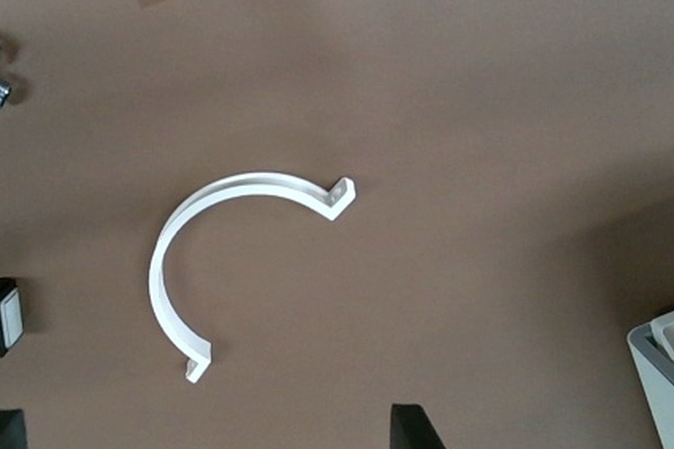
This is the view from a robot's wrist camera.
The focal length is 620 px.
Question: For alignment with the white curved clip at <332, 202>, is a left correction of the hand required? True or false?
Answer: False.

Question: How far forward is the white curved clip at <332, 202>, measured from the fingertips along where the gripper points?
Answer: Approx. 0.276 m.

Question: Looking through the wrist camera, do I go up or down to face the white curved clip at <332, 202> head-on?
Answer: Up.

